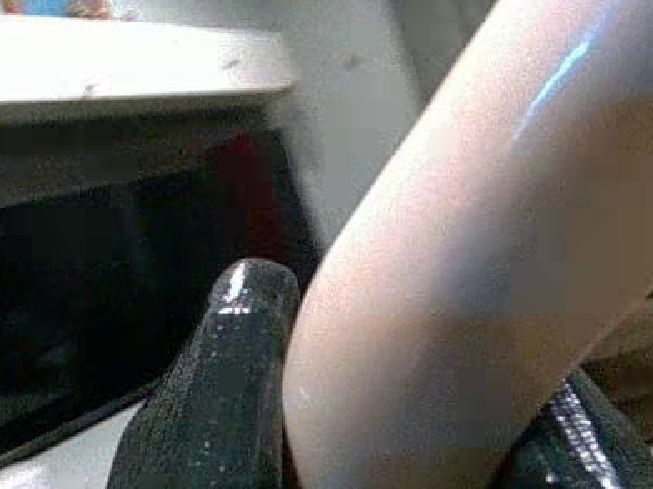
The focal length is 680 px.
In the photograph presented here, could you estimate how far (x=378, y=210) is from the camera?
6.3 centimetres

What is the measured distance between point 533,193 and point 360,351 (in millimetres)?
20

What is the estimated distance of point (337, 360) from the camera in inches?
2.44

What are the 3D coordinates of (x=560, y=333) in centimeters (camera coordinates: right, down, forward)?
(2.0, 0.8, 5.9)

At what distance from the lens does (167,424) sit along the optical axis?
6.0 centimetres

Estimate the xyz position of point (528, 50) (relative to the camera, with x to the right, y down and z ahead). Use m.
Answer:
(0.017, -0.017, 0.058)

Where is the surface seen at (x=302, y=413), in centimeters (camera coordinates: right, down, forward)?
(-0.2, 1.6, 6.4)

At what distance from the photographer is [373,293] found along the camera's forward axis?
2.38 inches

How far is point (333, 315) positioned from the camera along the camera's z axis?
6.3 centimetres

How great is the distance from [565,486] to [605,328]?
14 mm

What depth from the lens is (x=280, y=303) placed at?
0.077 metres

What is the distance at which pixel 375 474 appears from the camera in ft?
0.202

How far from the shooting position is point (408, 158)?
0.063 metres

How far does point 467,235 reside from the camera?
5.7 cm

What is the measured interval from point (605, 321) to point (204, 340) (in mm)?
38

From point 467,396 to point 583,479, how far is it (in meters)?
0.012
